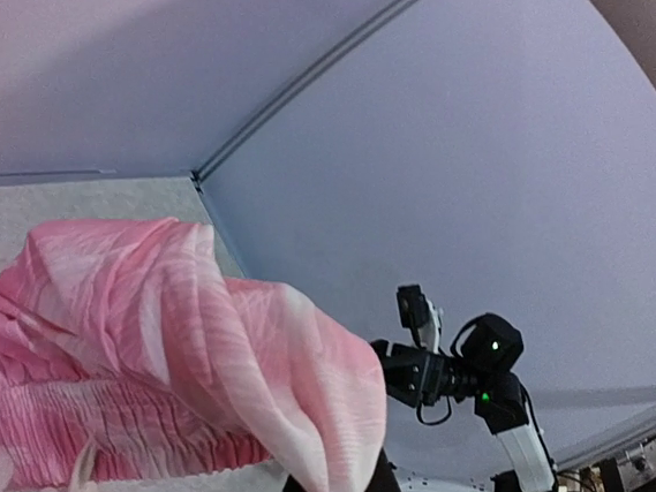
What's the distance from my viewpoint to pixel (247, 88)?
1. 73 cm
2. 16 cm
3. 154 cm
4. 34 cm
1.

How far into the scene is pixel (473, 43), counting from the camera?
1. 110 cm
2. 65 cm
2.

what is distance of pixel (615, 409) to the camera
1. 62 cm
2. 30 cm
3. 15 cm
1.

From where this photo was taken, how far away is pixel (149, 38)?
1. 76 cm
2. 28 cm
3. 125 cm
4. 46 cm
4.

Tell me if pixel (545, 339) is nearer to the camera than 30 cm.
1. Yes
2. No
2.

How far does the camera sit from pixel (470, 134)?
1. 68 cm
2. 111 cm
1.

